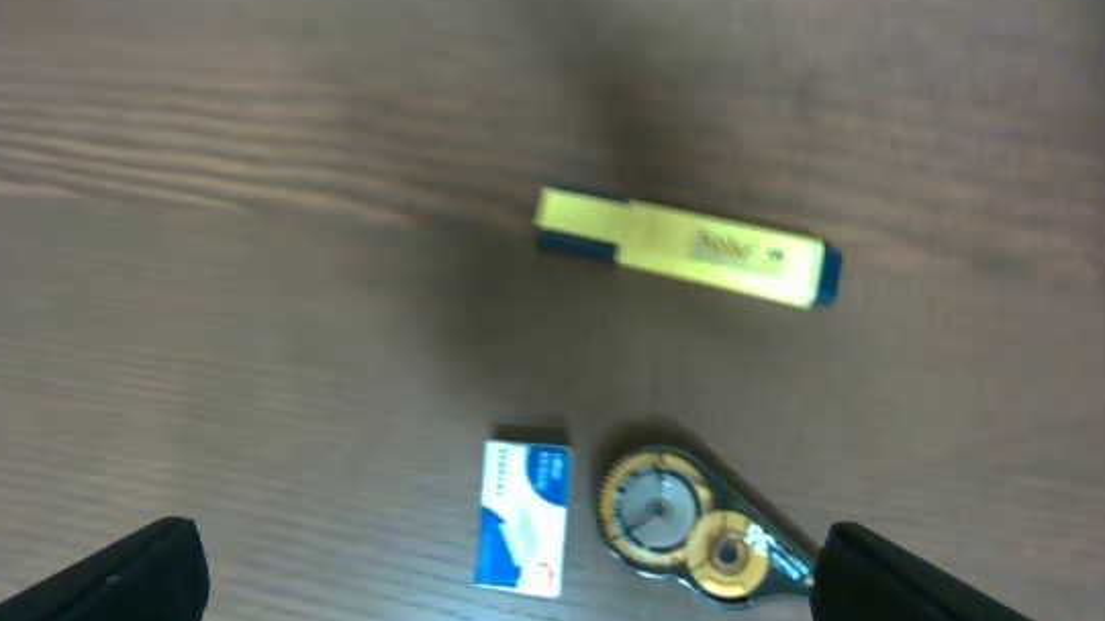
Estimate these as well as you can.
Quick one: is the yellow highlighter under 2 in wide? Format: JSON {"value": true}
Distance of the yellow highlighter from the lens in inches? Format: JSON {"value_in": 9.8}
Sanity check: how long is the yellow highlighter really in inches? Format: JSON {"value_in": 4.6}
